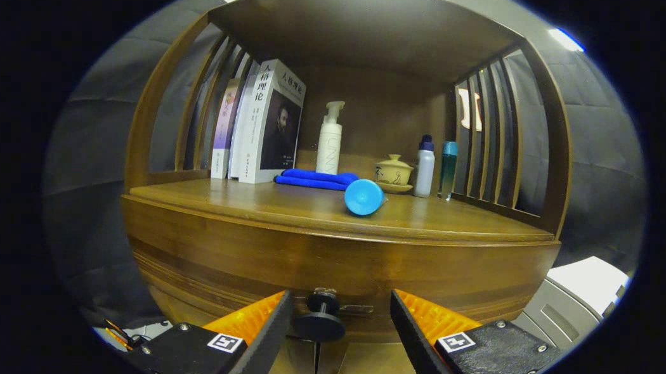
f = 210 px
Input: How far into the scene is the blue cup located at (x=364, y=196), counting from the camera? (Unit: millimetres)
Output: 169
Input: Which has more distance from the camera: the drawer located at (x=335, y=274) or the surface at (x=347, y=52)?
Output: surface at (x=347, y=52)
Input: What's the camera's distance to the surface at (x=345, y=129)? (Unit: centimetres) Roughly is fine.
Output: 50
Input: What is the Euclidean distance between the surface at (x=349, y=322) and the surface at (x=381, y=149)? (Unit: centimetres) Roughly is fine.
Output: 44
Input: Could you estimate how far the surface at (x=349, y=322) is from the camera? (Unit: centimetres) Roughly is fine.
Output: 14
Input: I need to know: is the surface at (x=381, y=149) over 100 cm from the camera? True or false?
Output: false
